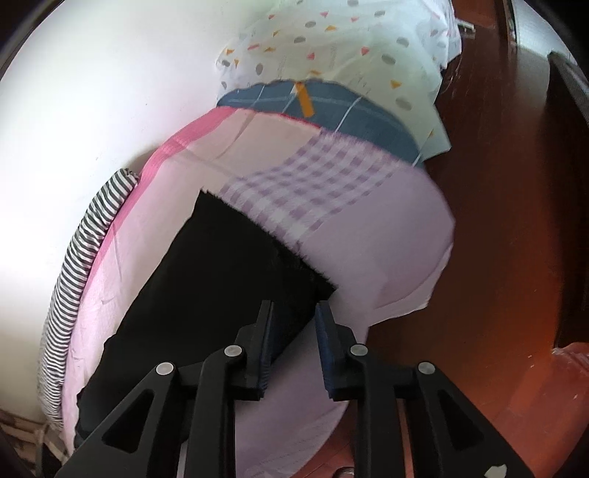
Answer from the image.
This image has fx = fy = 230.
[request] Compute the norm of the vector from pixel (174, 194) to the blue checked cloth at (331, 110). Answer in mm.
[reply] 278 millimetres
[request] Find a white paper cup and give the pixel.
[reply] This photo doesn't show any white paper cup.
